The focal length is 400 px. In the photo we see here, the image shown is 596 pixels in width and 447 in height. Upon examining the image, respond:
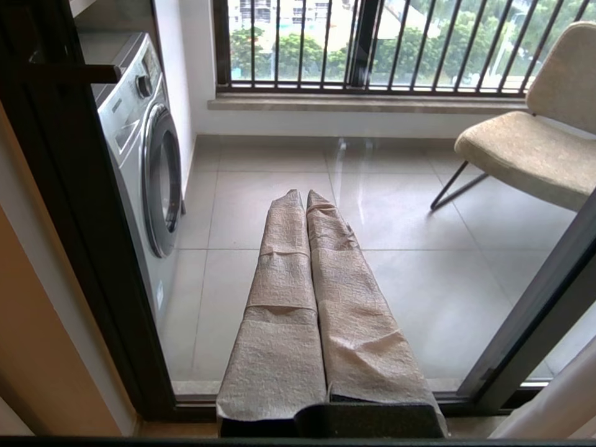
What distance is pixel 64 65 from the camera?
437 mm

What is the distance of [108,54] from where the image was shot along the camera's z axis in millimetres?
1054

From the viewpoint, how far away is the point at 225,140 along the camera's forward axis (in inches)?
87.59

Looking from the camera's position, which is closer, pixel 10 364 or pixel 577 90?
pixel 10 364

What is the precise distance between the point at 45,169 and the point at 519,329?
105.7cm

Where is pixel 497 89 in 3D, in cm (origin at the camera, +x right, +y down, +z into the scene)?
(108.9, -72.9, 229.2)

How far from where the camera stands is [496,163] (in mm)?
1676

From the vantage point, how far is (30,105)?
1.702 ft

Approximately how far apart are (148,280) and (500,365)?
0.996 m

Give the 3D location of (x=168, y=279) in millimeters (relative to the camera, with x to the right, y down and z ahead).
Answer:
(-462, 202, 1410)

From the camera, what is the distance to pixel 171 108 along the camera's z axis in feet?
5.105

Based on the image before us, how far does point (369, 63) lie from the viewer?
2171 mm

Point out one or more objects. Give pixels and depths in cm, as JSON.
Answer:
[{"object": "beige chair", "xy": [548, 137], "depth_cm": 183.4}]

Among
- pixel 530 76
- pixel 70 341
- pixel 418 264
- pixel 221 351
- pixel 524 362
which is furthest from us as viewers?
pixel 530 76

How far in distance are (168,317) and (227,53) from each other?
1.365 meters

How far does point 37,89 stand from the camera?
0.509 meters

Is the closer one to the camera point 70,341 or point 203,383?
point 70,341

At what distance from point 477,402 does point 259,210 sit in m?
1.127
